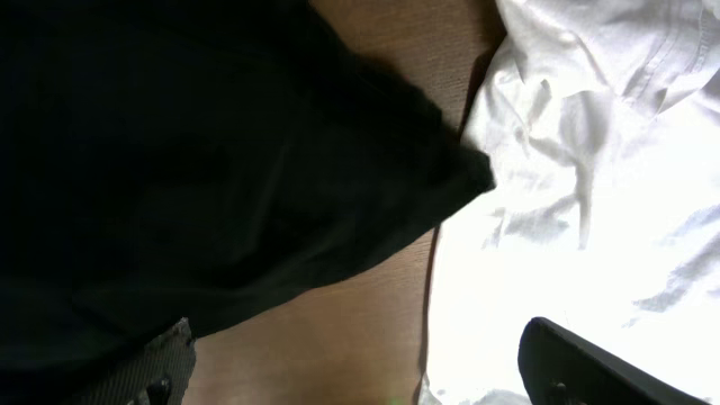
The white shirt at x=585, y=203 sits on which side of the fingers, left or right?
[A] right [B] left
A
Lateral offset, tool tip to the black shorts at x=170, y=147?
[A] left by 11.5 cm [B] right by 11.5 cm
A
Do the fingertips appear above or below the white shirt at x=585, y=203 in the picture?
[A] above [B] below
B
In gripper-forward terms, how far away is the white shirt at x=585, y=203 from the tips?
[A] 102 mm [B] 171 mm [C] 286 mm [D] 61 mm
B
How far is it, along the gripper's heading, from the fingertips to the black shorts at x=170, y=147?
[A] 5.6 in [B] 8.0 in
A
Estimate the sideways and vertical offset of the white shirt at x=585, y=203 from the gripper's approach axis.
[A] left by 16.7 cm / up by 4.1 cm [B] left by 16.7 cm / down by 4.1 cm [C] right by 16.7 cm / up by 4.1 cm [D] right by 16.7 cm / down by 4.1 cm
D
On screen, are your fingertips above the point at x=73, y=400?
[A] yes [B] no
A
